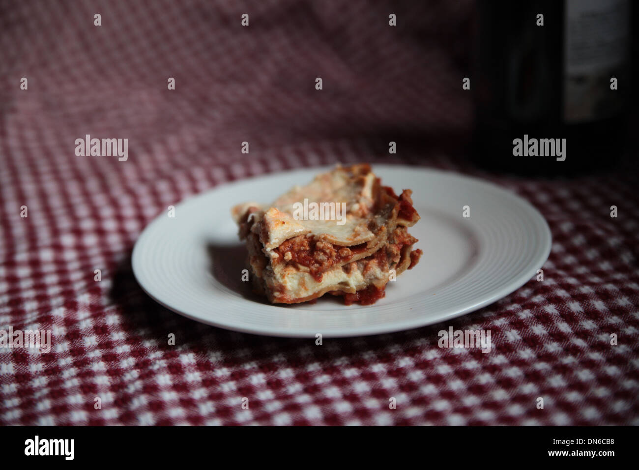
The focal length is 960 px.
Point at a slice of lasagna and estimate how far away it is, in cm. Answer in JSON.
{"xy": [330, 238], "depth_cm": 53.4}
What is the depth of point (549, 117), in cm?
71.5
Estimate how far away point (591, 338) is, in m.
0.521
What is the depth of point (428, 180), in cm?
67.5
